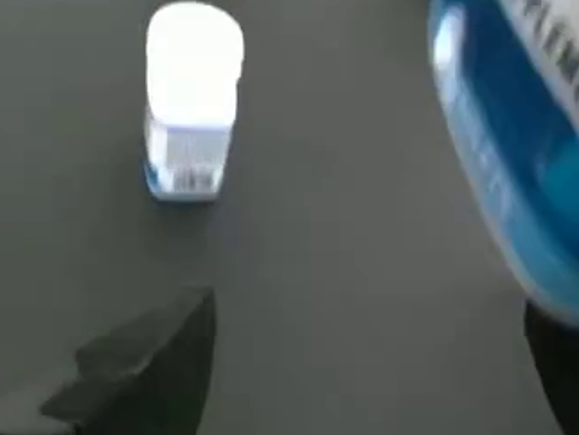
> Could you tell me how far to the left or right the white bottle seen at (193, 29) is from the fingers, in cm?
left by 6.1 centimeters
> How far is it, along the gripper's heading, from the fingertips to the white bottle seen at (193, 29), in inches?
6.2 inches
